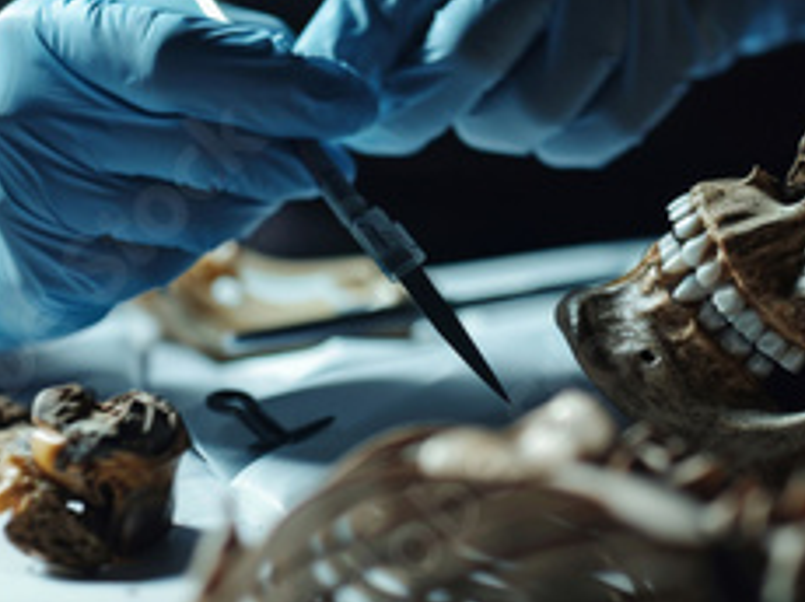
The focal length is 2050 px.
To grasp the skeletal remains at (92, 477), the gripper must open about 4.7 cm.
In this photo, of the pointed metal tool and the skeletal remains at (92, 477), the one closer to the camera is the skeletal remains.
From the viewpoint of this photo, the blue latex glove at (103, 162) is 56.2 cm away.
